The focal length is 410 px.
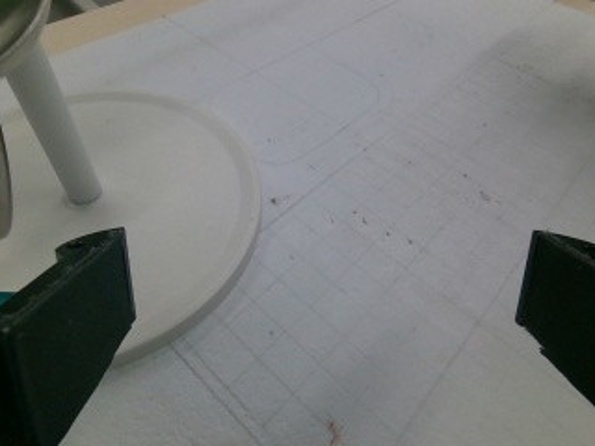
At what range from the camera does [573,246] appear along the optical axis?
8.3 centimetres

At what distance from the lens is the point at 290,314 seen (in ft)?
0.704

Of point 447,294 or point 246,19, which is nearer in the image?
point 447,294

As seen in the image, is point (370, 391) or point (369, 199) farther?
point (369, 199)

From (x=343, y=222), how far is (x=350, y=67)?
18.0 centimetres

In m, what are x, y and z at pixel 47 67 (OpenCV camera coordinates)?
(-0.112, -0.069, 0.176)

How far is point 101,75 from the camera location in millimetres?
326

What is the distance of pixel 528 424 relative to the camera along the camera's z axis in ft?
0.634

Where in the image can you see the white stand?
[198,186]

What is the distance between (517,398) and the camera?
0.656 feet

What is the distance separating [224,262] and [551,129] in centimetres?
29.6

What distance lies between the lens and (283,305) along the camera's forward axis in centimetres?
21.7

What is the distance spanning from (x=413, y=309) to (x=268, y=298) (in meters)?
0.080

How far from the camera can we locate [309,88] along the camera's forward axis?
1.120 ft

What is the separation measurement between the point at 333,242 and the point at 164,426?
0.132 metres

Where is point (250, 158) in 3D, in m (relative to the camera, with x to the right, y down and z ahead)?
(-0.032, -0.043, 0.268)

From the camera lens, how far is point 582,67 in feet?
1.336

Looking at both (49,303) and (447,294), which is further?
(447,294)
